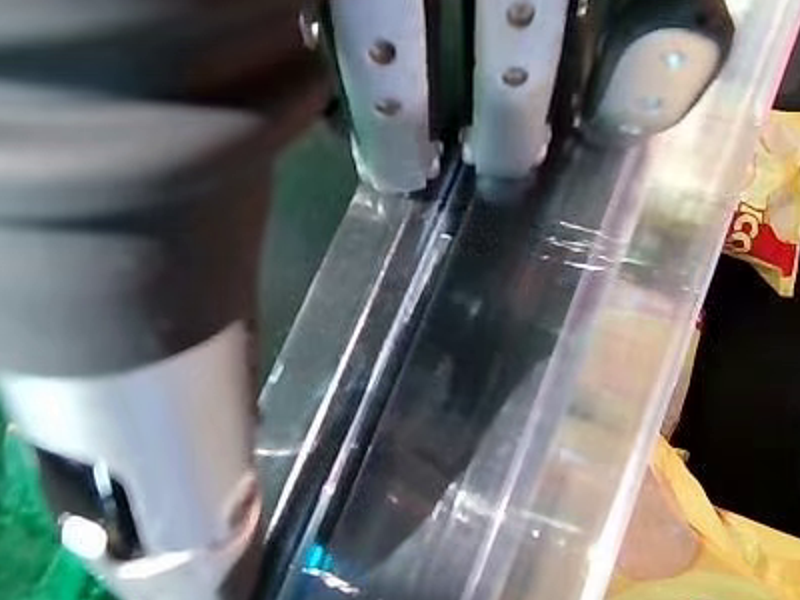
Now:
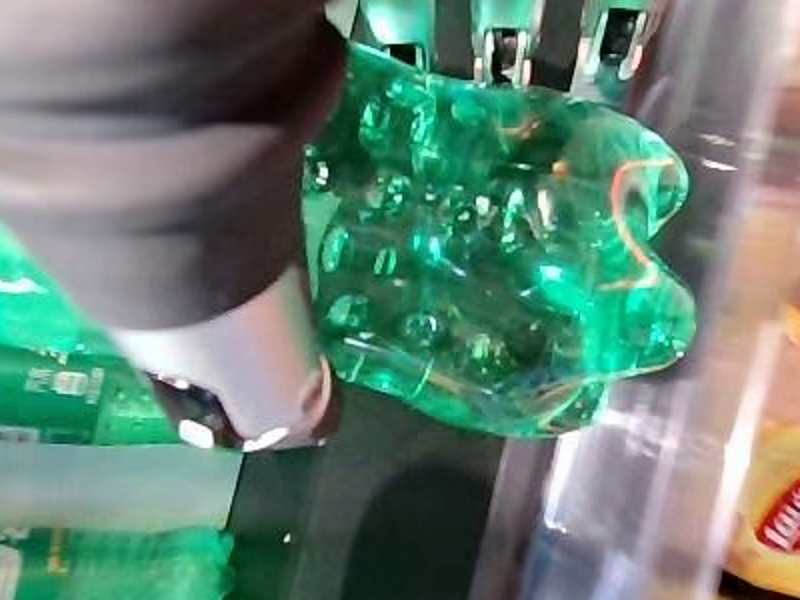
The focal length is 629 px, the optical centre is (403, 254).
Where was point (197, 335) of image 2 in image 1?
on the gripper
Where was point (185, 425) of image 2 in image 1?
on the gripper
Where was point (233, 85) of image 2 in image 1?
on the gripper
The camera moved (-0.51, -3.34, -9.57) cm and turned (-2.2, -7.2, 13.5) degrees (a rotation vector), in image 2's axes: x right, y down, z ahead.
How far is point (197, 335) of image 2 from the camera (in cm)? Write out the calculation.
Same point in image 1: it moves with the camera, so can't triangulate
Depth ≈ 7.0 cm
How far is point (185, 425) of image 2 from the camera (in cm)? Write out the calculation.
Same point in image 1: it moves with the camera, so can't triangulate
Depth ≈ 8.4 cm
